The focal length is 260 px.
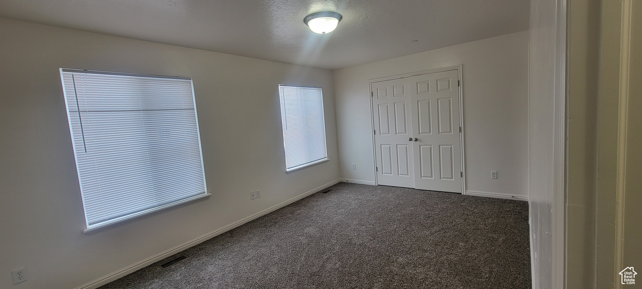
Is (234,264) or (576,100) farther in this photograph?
(234,264)

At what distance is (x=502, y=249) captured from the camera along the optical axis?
2.65 metres

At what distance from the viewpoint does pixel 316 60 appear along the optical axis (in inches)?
179

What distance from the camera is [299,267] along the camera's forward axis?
8.70ft

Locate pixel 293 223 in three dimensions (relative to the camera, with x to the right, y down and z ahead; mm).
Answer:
(-405, 1145, 3785)

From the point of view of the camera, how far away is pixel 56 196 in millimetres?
2383

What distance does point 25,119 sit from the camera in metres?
2.25

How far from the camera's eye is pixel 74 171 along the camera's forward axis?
8.08 ft

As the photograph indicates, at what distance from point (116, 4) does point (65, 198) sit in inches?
71.6

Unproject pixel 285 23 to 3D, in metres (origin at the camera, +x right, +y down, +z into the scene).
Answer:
(-0.37, -1.26, 2.70)

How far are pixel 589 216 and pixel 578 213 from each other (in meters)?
0.01

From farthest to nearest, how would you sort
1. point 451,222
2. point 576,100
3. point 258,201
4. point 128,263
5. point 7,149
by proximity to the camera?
point 258,201
point 451,222
point 128,263
point 7,149
point 576,100

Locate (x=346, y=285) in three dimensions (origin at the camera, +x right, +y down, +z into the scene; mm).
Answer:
(223, 1250, 2297)

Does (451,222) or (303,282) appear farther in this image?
(451,222)

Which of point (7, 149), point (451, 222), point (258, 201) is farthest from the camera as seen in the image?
point (258, 201)

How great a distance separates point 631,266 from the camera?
12.6 inches

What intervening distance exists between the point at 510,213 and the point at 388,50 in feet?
9.59

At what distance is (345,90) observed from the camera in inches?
220

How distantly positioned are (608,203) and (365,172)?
5.28m

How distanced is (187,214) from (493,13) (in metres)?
4.30

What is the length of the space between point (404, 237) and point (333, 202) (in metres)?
1.65

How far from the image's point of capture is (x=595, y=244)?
339 mm

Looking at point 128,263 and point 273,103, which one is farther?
point 273,103
